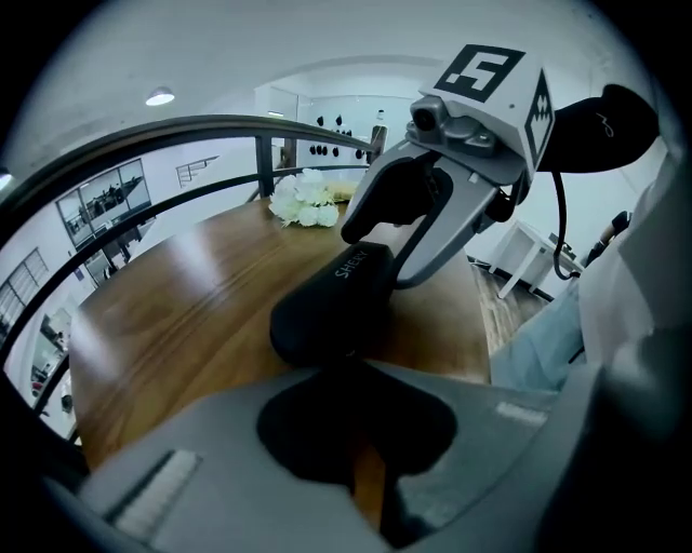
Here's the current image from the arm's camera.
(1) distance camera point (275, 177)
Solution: about 612 mm
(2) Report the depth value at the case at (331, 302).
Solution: about 113 mm
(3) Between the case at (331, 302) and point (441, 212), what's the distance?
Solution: about 97 mm
